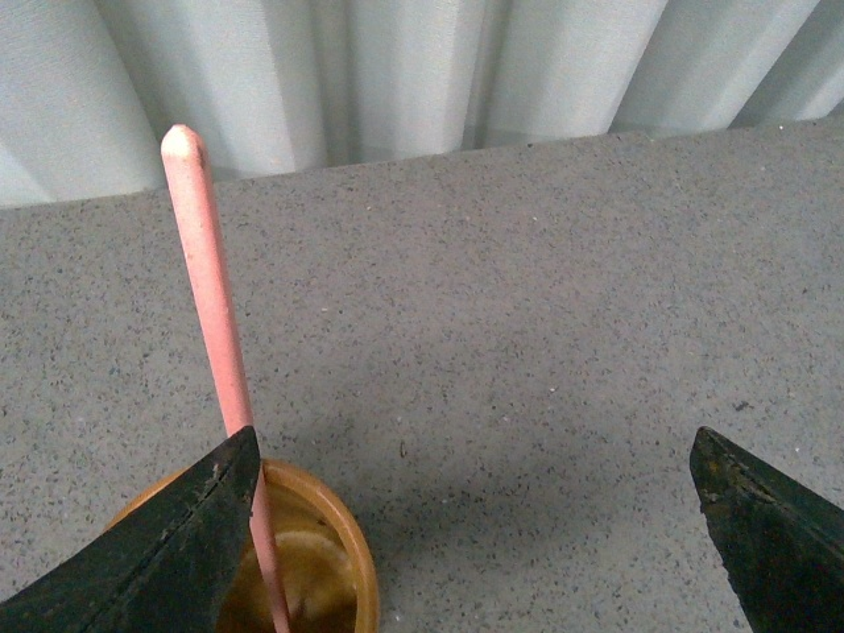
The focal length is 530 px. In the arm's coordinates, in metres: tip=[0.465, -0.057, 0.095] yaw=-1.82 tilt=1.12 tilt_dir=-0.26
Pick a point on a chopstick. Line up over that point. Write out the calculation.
Chopstick: at (210, 290)
Going straight down, the gripper lands at: (425, 580)
Offset right in the picture ~ -0.054 m
Offset up in the picture ~ 0.029 m
Picture right, in the arm's axes = (cos(yaw), sin(yaw)) = (cos(-1.82), sin(-1.82)) = (-0.247, -0.969)
Picture up, in the arm's axes = (-sin(yaw), cos(yaw)) = (0.969, -0.247)
Move = offset right * picture right + offset up * picture up = -0.054 * (-0.247, -0.969) + 0.029 * (0.969, -0.247) = (0.041, 0.045) m
New position = tip + move = (0.465, -0.057) + (0.041, 0.045) = (0.506, -0.012) m
Distance to move = sqrt(0.041**2 + 0.045**2) = 0.061 m
Lined up to begin with (within 0.02 m)? 0.061 >= 0.02, so no
